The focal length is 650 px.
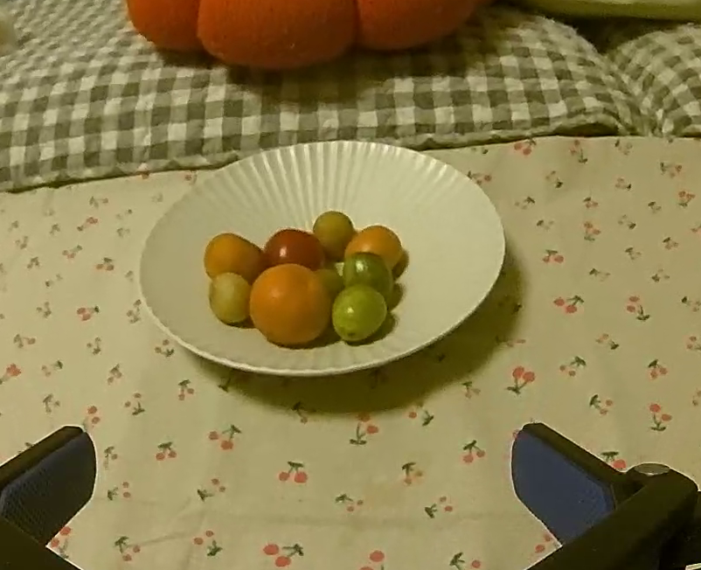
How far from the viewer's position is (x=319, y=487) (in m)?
0.295

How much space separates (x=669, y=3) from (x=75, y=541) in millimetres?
669

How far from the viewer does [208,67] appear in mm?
534

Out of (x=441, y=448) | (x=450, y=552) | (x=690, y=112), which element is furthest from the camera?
(x=690, y=112)

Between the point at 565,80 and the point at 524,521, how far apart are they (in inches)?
14.83

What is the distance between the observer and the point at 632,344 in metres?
0.340

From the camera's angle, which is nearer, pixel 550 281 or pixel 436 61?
pixel 550 281

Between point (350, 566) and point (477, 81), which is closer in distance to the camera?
point (350, 566)

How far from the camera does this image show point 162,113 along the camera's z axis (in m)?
0.512

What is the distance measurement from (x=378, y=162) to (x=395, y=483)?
22.9 cm

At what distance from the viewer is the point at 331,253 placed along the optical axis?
0.404 metres

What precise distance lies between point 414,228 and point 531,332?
10.1 cm

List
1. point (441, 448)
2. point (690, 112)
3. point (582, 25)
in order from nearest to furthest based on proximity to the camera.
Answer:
1. point (441, 448)
2. point (690, 112)
3. point (582, 25)

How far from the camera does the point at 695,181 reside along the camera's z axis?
437mm

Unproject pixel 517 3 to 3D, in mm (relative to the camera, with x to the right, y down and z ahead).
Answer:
(181, -298, 635)

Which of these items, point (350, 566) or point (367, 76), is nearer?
point (350, 566)

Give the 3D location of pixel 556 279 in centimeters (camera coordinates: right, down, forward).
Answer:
(12.6, -0.3, 38.7)

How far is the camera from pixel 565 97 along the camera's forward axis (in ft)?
1.595

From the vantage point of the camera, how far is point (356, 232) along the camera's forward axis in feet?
1.353

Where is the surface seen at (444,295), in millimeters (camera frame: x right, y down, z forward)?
(50, 5, 348)

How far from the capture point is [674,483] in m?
0.084

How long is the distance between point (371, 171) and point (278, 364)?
0.181 m

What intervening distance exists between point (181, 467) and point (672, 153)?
16.09 inches
